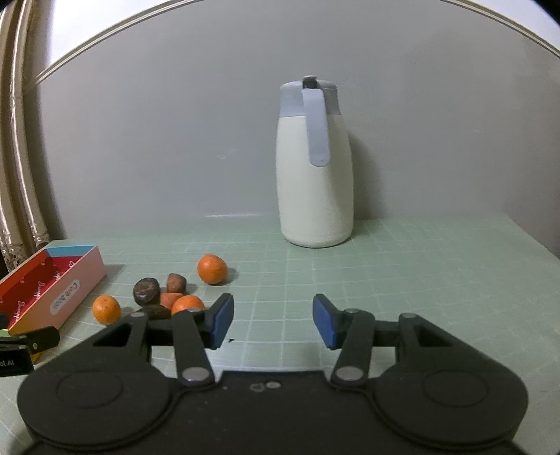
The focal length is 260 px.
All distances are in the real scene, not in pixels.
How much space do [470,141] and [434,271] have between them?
34.7cm

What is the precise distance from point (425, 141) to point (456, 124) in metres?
0.10

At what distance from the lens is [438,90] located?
0.39 metres

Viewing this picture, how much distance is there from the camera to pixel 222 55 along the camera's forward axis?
422 millimetres

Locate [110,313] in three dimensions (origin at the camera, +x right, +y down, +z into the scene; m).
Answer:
(-0.199, 0.092, 0.263)

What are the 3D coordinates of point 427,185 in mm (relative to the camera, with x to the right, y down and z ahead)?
(325, -111, 477)

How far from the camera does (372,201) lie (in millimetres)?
507

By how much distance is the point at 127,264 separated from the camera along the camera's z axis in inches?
16.82

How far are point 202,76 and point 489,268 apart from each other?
620 millimetres

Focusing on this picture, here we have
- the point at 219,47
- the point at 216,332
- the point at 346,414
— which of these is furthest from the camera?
the point at 219,47

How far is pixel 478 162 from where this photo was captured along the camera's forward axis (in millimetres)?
436

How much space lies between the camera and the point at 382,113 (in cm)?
43.5

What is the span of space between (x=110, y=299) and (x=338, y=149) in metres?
0.37

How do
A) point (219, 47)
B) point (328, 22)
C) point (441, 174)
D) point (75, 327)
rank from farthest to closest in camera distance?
point (441, 174) → point (219, 47) → point (328, 22) → point (75, 327)

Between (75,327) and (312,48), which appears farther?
(312,48)

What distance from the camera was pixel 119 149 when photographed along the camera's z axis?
522 mm

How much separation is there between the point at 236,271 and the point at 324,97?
0.28 meters

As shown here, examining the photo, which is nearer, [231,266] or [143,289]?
[143,289]

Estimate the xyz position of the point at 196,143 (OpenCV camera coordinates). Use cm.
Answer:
(-16.1, -19.6, 50.3)

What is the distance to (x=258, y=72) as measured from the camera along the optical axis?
1.421 feet

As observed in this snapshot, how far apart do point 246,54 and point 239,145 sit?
7.58 inches

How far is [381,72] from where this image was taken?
0.40m

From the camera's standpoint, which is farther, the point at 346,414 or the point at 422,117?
the point at 422,117
